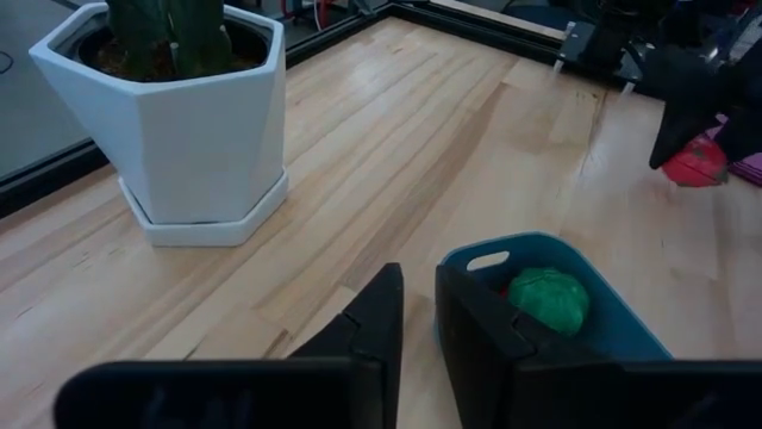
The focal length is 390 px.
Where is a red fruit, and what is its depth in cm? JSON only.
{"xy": [694, 168], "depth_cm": 37.8}
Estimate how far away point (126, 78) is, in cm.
23.4
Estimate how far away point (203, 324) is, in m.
0.254
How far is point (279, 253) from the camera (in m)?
0.301
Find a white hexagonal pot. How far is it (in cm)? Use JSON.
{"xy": [186, 135], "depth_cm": 22.3}
